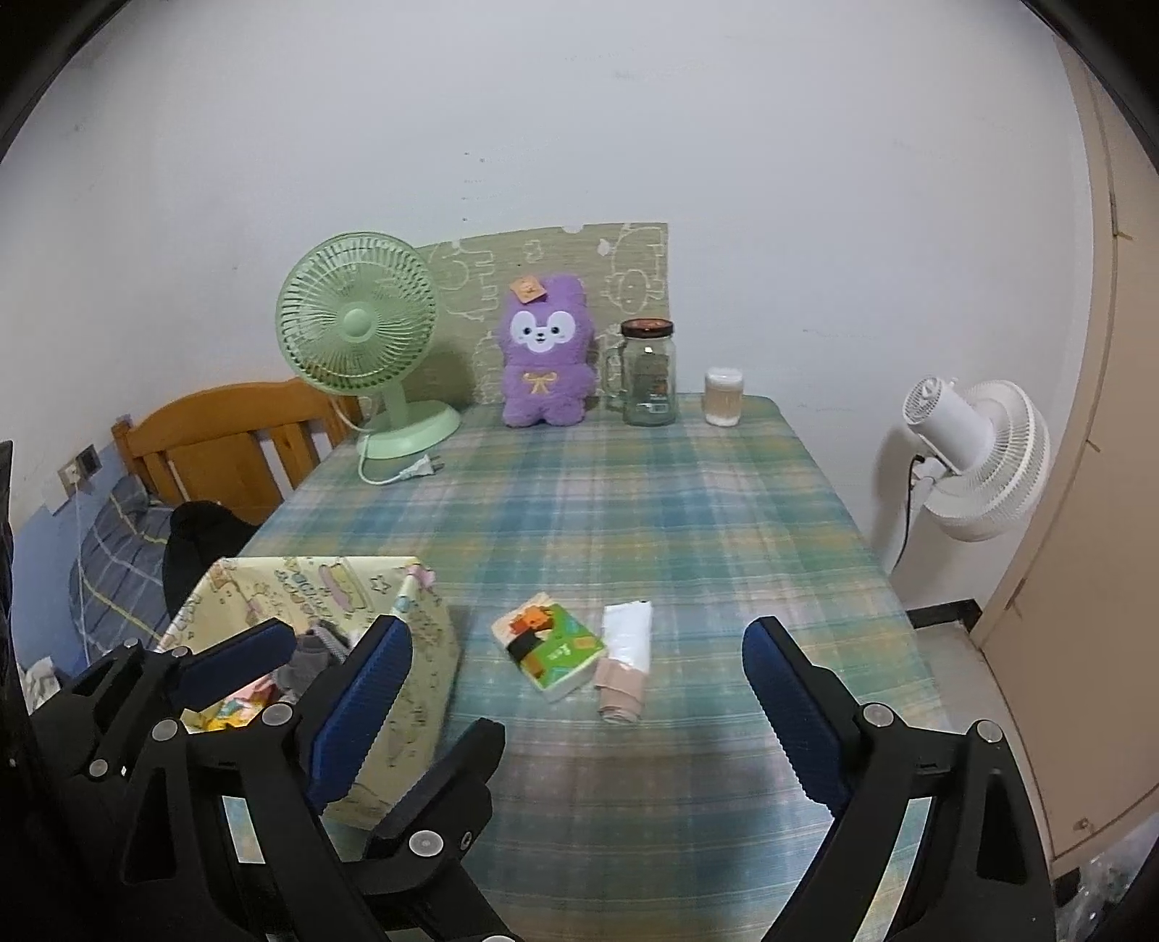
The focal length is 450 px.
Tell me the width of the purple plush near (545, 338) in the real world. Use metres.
0.121 metres
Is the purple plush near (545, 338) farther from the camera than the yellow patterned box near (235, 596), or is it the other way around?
the purple plush
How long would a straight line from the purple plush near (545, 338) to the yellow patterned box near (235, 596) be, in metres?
0.487 metres
